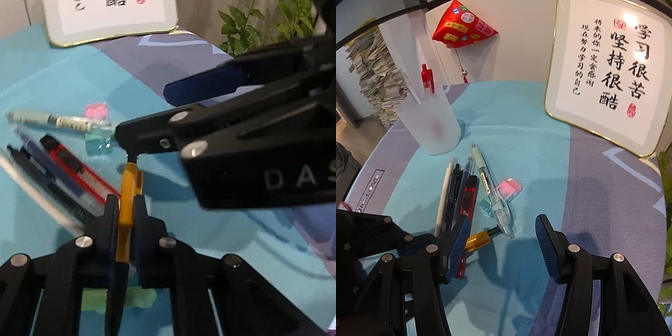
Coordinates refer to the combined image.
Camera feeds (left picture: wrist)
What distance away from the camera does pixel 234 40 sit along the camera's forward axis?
1.413 feet

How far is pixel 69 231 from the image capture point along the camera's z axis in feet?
0.401

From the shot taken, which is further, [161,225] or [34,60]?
[34,60]

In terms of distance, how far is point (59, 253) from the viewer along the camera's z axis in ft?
0.216

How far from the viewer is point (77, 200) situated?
0.131m

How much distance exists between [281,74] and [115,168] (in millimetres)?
129

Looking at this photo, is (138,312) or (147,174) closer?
(138,312)

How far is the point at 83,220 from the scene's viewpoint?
124 mm

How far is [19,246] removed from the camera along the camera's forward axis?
110 millimetres

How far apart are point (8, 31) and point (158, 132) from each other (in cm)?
57.7

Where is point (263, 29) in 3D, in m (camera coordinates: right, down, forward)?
(0.340, -0.430, 0.532)

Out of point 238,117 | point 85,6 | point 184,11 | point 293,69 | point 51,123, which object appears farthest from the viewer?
point 184,11

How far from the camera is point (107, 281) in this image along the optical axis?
6.6 centimetres

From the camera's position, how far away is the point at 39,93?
0.575 feet

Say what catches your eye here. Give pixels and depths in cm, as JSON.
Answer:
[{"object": "yellow pen", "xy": [128, 199], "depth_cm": 11.9}]

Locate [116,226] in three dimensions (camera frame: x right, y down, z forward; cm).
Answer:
(-2.2, 2.7, 9.1)

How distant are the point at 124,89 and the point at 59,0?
0.526 feet

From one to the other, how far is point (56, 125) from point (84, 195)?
6.1cm
